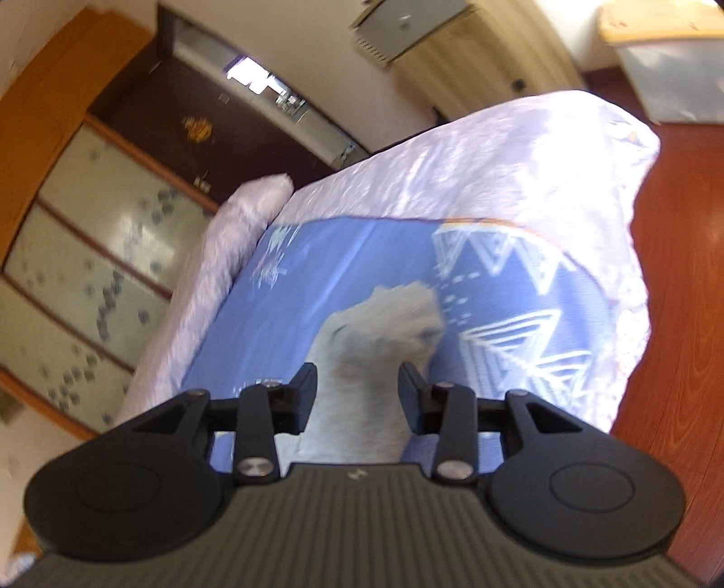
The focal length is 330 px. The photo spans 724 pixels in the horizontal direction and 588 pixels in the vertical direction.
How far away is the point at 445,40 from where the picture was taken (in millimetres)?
712

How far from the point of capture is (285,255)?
2.197ft

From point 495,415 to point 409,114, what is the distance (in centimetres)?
178.6

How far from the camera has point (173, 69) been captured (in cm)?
201.8

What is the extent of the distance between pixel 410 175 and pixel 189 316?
0.84 metres

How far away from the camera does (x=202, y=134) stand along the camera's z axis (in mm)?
2205

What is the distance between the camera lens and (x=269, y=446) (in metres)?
0.06

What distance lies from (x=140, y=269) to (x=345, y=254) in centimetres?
214.3

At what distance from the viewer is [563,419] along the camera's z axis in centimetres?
7.0

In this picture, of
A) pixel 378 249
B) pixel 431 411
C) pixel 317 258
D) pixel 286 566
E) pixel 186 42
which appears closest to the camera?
pixel 286 566

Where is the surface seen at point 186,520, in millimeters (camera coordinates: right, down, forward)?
(-27, 37, 39)

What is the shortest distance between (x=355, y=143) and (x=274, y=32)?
904mm

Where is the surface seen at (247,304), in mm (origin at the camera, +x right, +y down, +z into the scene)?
(-241, 35, 721)

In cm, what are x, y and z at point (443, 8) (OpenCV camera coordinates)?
(22.4, -72.2, 62.1)

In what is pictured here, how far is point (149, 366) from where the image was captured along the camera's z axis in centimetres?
121.1

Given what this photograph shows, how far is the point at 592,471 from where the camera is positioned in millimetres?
46

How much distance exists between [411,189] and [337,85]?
1.61 metres

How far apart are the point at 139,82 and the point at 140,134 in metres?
0.52

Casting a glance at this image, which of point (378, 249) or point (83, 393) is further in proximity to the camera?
point (83, 393)

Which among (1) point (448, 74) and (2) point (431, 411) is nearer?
(2) point (431, 411)

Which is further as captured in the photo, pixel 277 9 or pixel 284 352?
pixel 277 9

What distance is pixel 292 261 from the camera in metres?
0.61

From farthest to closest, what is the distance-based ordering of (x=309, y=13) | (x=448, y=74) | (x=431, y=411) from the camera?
(x=309, y=13) > (x=448, y=74) > (x=431, y=411)
